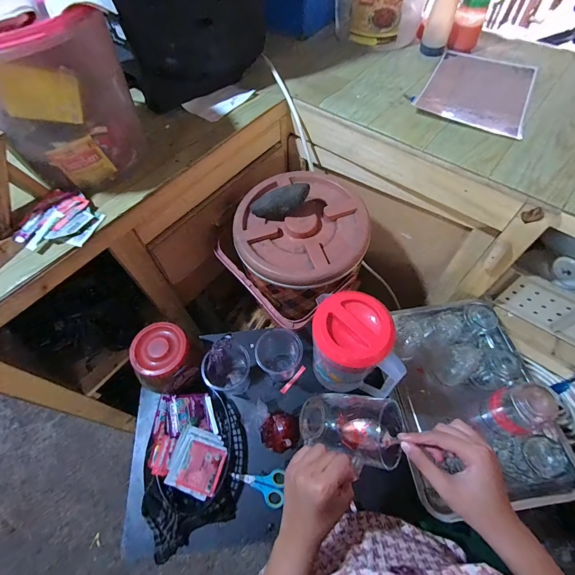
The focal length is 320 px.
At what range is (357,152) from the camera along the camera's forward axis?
26.99 inches

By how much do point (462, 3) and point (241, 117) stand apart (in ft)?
1.809

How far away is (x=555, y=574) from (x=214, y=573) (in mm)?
1091

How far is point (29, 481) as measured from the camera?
1167mm

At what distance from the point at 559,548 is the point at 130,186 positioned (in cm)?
162.5

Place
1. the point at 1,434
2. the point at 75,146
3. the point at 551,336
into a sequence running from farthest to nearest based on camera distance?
the point at 1,434
the point at 551,336
the point at 75,146

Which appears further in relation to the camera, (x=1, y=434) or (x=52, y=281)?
(x=1, y=434)

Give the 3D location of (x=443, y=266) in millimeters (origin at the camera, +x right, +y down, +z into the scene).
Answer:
(379, -52, 771)

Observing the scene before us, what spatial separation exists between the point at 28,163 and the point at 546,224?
86.2 cm

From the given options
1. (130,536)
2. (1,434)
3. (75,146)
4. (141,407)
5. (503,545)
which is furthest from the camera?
(1,434)

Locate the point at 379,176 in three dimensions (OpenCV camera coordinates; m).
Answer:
(0.201, -0.244, 0.696)

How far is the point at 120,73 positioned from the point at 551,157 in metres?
0.761

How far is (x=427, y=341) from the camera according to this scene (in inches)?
27.11

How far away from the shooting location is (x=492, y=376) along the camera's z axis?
24.62 inches

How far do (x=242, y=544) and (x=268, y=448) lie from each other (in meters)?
0.735

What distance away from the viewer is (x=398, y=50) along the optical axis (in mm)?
790

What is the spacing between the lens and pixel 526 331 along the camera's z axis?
2.424 feet

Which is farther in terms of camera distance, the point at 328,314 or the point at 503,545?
the point at 328,314

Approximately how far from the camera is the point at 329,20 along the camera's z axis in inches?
31.70

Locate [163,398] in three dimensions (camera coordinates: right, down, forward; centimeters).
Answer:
(-23.8, 21.4, 60.9)

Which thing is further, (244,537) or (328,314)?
(244,537)

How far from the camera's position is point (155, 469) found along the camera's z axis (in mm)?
547

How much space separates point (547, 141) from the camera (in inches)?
23.28
